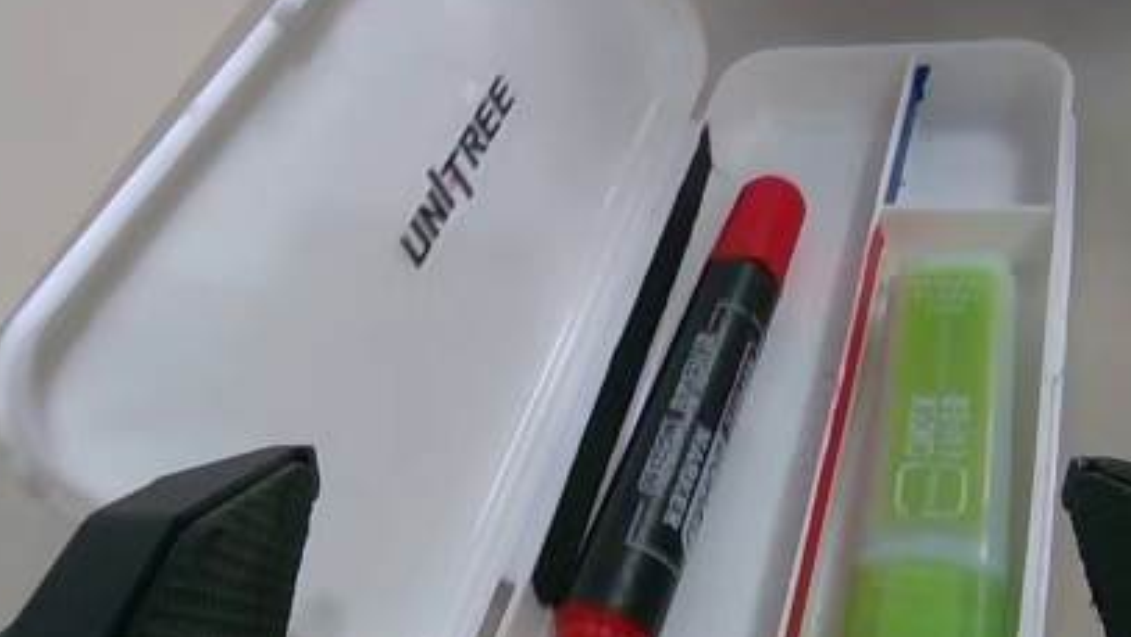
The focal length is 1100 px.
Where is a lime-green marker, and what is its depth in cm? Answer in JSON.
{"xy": [935, 616], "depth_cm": 18.9}
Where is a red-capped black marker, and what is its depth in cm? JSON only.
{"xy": [651, 518], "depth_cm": 21.3}
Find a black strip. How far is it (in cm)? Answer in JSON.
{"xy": [557, 560], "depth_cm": 21.8}
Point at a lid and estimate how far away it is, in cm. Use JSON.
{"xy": [379, 248], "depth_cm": 19.1}
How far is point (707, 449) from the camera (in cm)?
22.4
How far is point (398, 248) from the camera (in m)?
0.195
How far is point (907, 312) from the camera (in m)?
0.236
